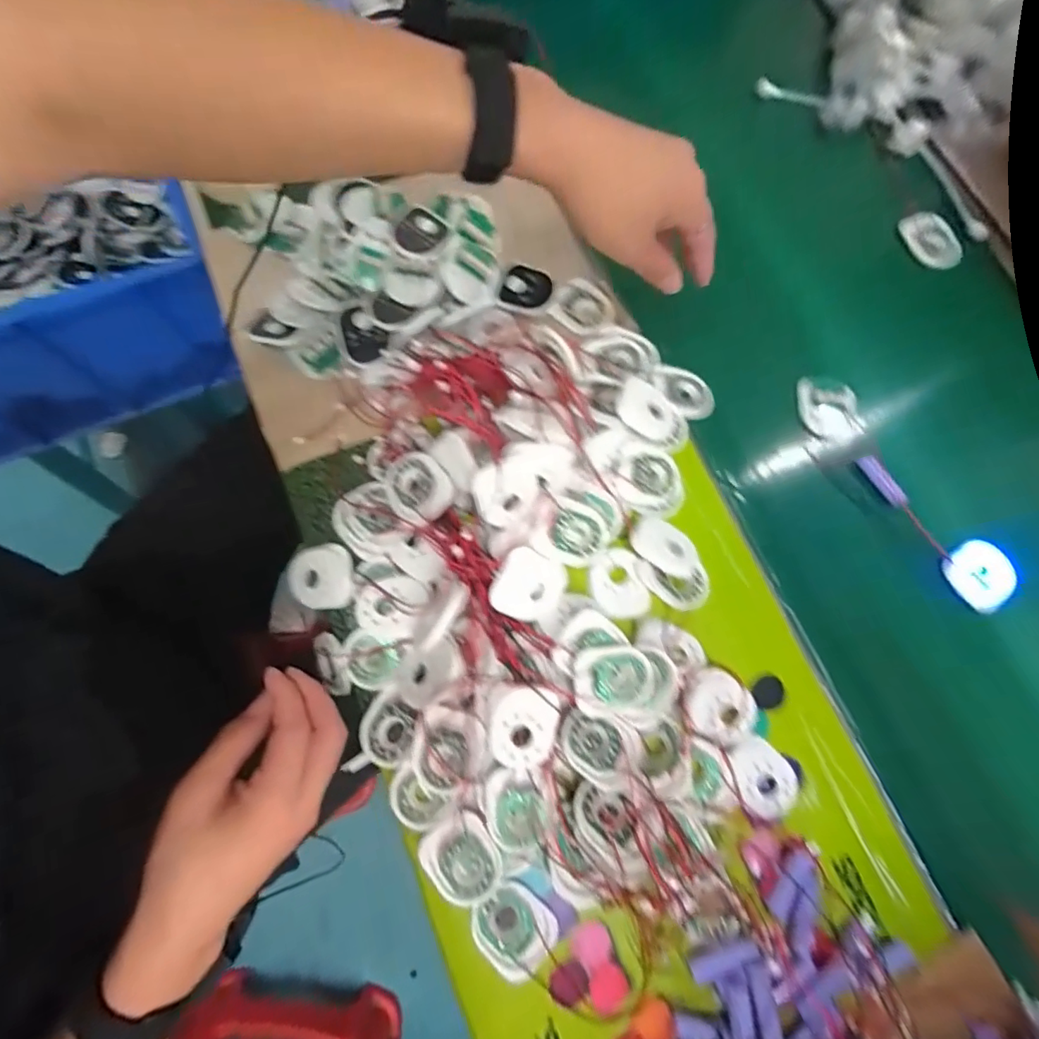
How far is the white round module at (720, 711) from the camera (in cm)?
39.5
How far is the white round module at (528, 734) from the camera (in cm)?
36.9
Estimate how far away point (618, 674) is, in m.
0.372
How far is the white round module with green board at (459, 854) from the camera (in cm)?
36.2
